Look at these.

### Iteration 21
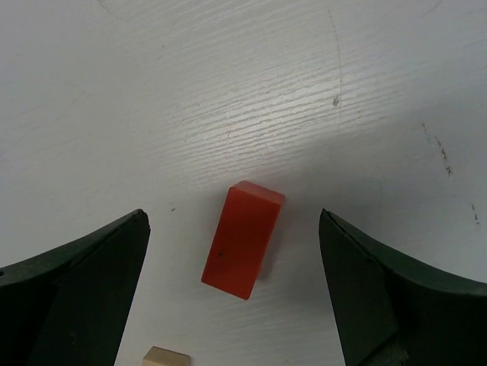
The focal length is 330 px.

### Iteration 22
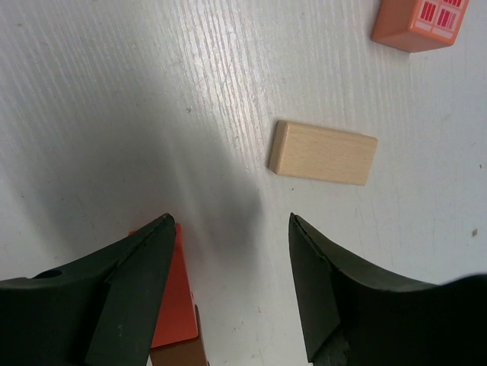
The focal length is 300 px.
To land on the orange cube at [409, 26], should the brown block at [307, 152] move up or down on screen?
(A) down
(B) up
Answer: (B)
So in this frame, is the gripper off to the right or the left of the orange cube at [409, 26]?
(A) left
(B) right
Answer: (A)
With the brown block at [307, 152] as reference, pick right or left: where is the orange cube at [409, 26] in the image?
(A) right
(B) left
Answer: (A)
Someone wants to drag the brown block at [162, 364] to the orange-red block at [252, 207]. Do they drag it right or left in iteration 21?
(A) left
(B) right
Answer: (B)
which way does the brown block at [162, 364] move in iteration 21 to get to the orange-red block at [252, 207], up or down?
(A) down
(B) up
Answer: (B)
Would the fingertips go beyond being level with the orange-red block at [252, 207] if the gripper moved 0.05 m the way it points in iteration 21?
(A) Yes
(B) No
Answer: (A)
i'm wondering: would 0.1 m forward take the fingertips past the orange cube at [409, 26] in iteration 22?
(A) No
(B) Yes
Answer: (B)
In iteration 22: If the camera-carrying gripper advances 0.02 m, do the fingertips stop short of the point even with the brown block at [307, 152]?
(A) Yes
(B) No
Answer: (A)
